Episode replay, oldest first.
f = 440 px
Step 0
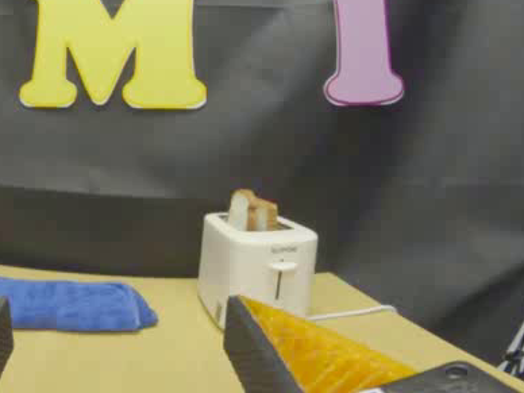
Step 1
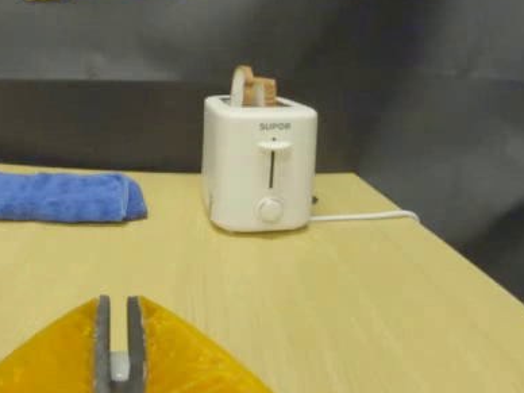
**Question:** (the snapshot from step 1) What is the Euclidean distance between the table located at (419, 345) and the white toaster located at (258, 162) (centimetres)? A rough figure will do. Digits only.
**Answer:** 29

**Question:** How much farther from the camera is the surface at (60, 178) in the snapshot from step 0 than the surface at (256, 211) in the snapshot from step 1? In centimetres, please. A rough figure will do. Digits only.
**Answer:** 20

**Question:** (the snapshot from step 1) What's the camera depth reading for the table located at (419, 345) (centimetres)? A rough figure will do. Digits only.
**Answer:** 31

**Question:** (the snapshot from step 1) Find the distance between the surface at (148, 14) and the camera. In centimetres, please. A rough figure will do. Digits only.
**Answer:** 64

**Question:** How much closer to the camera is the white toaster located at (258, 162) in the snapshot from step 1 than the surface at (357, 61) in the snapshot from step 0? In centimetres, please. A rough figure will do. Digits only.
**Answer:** 21

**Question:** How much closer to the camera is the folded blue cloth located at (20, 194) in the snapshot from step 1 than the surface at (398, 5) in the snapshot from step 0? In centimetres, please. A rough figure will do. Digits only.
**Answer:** 16

